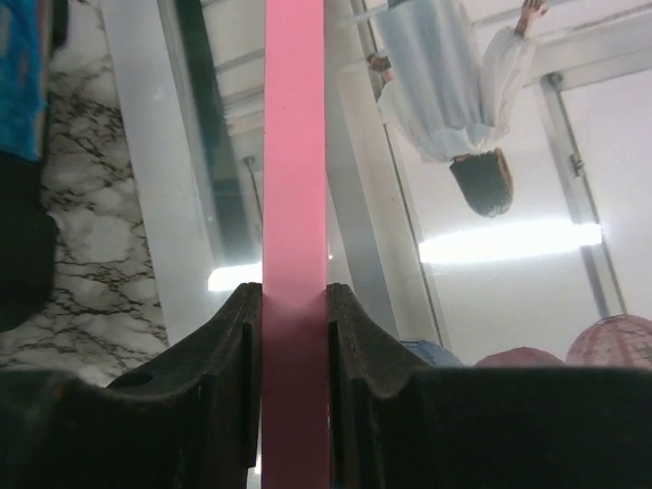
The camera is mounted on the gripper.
I need the actual distance from the surface at (394, 217) to the surface at (403, 318), not the on-screen one. [centimetres] Round it. Number only. -> 4
I need the actual distance from the surface at (531, 34) to the surface at (566, 101), not the on-screen one. [centimetres] Round it. Number only. -> 3
I need the actual distance from the surface at (52, 112) to the surface at (487, 48), not the on-screen one. [centimetres] Round it. Number only. -> 20
What's the depth of the surface at (566, 101) in this frame? [centimetres] Round it. Number only. -> 20
Camera-to-surface at (75, 144) range? [centimetres] Round it. Number only. -> 20
